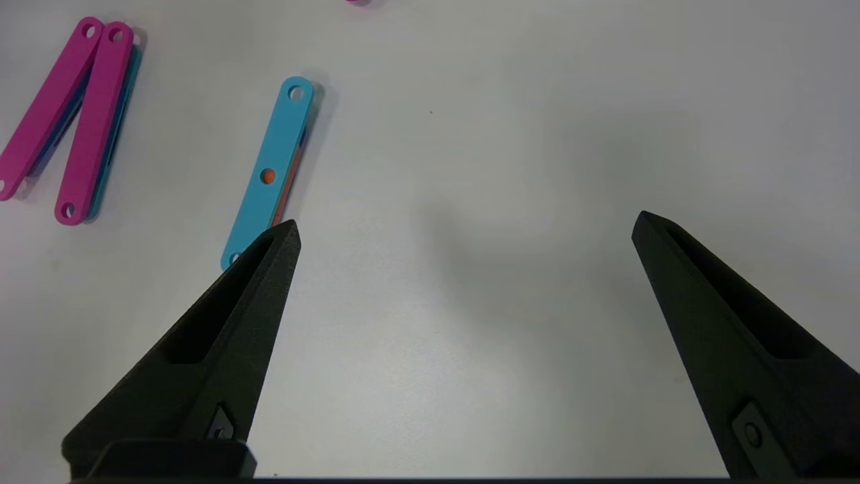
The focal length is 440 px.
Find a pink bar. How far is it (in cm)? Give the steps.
Pixel: (117, 35)
Edges: (79, 119), (110, 128)
Size in pixels = sqrt((110 - 79)^2 + (128 - 119)^2) = 32 px
Actual size: about 2.0 cm
Distance = focal length * actual size / size in pixels = 440 * 2.0 / 32 = 27.5 cm
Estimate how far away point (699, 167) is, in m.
0.22
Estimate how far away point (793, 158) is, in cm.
21.9
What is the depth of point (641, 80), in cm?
23.3
